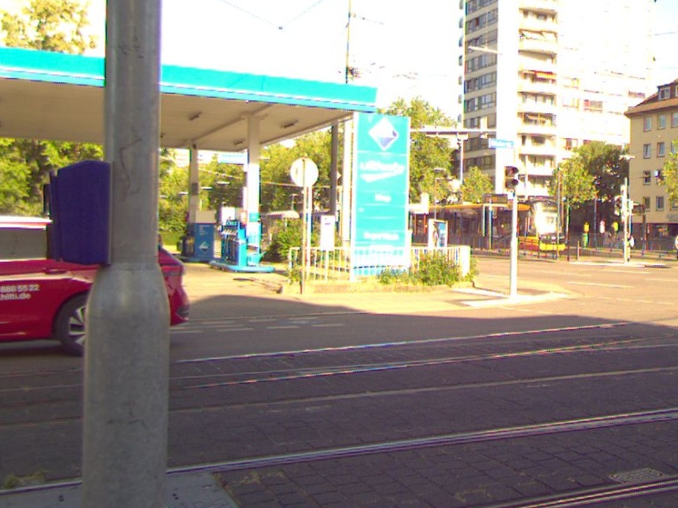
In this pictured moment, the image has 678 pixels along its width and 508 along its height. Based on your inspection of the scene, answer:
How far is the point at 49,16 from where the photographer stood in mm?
54102

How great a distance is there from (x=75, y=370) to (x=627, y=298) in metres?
11.4

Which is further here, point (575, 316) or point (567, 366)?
point (575, 316)

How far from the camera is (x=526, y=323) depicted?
11.6 m

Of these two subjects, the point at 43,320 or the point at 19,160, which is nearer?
the point at 43,320

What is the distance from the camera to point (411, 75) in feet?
108

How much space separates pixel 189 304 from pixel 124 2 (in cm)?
857

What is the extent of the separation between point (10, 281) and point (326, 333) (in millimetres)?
3591

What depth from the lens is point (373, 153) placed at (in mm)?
19906

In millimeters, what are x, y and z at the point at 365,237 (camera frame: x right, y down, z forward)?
(665, -381, 19947)

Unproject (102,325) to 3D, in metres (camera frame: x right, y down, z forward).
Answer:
(-2.49, 0.74, 9.85)

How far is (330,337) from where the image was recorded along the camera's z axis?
10319 mm

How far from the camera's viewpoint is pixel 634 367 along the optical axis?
7.94m

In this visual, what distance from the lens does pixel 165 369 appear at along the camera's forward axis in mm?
8277

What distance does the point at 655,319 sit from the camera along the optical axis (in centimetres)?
1202

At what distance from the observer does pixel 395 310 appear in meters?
14.8

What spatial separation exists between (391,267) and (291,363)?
35.6 ft

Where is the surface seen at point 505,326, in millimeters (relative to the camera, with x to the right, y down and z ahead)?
(2241, 950, 11216)

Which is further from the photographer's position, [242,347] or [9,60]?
[9,60]

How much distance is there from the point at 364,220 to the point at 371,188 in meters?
0.76

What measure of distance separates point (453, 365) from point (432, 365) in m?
0.20

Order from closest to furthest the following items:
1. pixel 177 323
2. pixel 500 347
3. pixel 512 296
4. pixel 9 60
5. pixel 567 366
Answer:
pixel 567 366 → pixel 500 347 → pixel 177 323 → pixel 512 296 → pixel 9 60

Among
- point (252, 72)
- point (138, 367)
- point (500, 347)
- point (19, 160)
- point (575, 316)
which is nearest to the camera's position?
point (138, 367)
